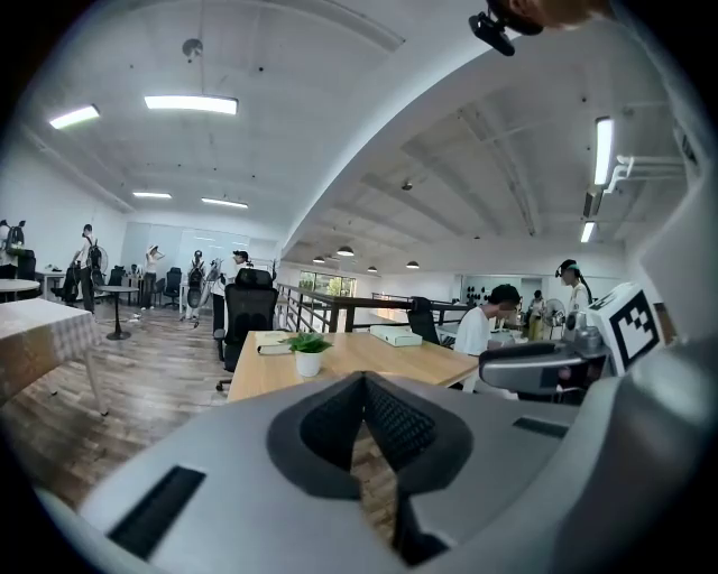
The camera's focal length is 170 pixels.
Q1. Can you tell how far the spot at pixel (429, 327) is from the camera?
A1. Its depth is about 58.5 inches.

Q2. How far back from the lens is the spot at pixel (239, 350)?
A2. Roughly 48.7 inches from the viewpoint.

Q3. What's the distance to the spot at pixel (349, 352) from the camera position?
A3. Approximately 33.0 inches.

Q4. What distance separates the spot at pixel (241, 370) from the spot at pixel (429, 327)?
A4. Looks like 57.6 inches.

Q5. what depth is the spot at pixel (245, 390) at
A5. That's 15.3 inches.

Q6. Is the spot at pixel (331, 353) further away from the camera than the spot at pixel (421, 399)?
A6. Yes

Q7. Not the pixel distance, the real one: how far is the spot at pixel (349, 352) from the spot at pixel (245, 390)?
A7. ~20.9 inches

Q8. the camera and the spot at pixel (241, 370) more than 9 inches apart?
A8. Yes

